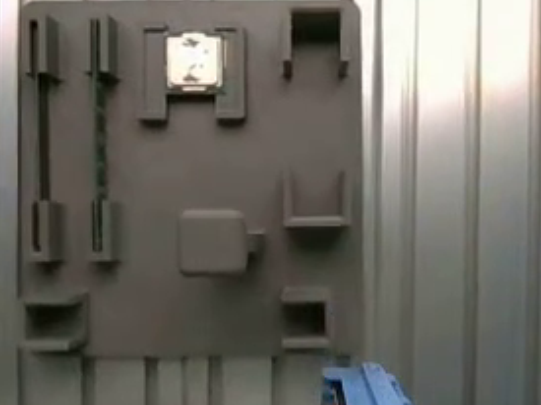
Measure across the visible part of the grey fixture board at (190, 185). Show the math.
Real span ≈ 21.3 cm
Edges: (190, 0), (190, 354)
Apparent span = 354 - 0 = 354 px
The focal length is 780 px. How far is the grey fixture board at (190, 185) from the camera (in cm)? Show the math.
Distance from the camera = focal length · real span / apparent span = 780 · 21.3 / 354 = 46.9 cm
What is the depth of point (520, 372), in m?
0.485
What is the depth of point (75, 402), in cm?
48.1
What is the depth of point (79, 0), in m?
0.465
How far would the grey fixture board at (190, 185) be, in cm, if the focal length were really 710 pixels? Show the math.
Distance from the camera = focal length · real span / apparent span = 710 · 21.3 / 354 = 42.7 cm
